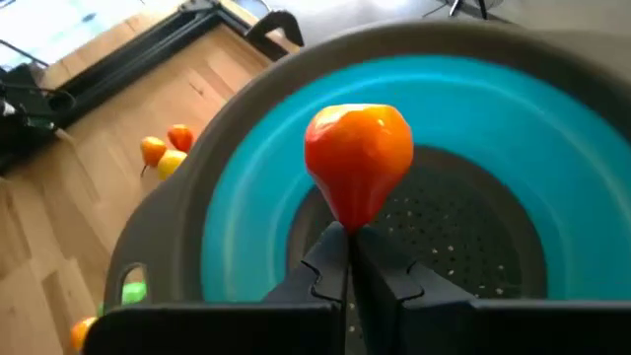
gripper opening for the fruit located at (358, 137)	31 mm
